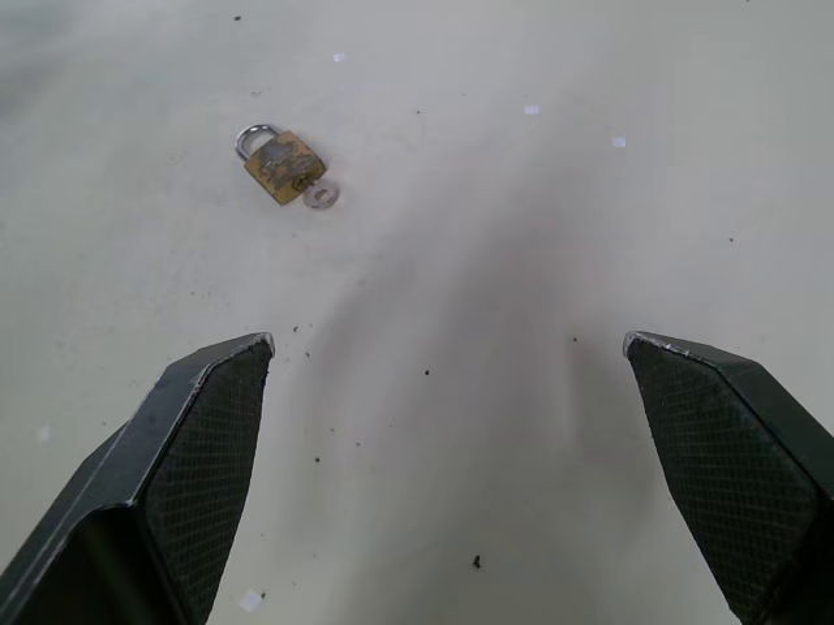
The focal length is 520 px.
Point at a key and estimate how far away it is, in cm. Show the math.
Position in the image: (319, 195)
Opposite edges: (309, 207), (336, 183)
Size in pixels = sqrt((336 - 309)^2 + (207 - 183)^2) = 36 px
Physical size ≈ 1.2 cm
Depth = focal length * physical size / size in pixels = 520 * 1.2 / 36 = 17.3 cm
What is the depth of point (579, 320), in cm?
13.5
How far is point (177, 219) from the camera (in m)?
0.176
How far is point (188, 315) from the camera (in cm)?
15.7
